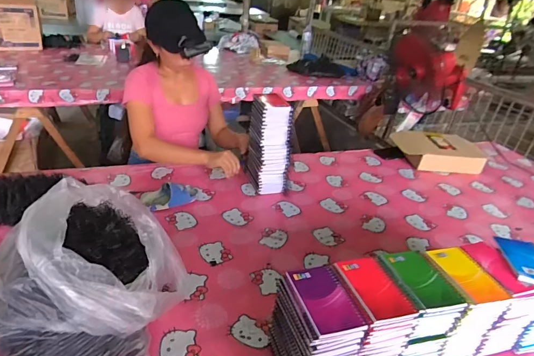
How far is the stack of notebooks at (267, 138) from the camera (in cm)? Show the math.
Edges: (274, 93), (265, 194)
True size ~ 32.8 cm
Size in the image = sqrt((274 - 265)**2 + (194 - 93)**2) = 101 px
Focal length ~ 370 px
Depth = focal length * true size / size in the image = 370 * 32.8 / 101 = 120.2 cm
